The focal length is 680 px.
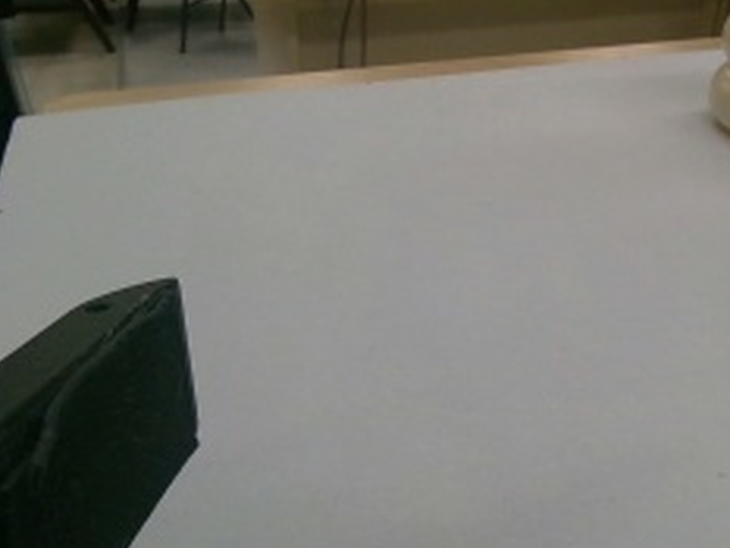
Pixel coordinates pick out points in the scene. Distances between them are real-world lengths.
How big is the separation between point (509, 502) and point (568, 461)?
22mm

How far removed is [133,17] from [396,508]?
154.37 inches

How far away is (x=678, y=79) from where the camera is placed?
0.457 meters

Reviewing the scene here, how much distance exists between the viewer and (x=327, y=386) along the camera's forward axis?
0.205 m

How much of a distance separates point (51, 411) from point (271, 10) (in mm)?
1815

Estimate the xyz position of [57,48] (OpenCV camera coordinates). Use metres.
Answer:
(-1.347, -1.003, 3.245)

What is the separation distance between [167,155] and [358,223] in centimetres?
12.5

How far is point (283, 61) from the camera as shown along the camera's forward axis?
1.695 meters

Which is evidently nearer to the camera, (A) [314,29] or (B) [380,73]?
(B) [380,73]

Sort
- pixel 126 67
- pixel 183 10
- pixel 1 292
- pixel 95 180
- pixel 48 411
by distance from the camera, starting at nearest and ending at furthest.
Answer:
pixel 48 411
pixel 1 292
pixel 95 180
pixel 126 67
pixel 183 10

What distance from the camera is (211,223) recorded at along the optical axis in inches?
11.69

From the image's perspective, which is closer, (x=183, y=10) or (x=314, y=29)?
(x=314, y=29)

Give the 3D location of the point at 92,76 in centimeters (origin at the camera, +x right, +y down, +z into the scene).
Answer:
(-106.6, -78.3, 287.7)

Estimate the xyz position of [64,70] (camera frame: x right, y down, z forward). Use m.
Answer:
(-1.208, -0.829, 2.967)

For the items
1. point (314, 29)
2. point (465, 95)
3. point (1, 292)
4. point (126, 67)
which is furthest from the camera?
point (126, 67)

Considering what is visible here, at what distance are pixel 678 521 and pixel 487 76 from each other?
36.7cm

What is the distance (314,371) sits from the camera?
212 mm

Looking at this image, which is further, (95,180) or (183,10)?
(183,10)

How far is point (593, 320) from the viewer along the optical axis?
22.7cm

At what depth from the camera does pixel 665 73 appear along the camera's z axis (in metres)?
0.466

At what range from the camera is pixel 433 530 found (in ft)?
0.524

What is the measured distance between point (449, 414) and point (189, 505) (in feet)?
0.236

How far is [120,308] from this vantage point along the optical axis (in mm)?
84
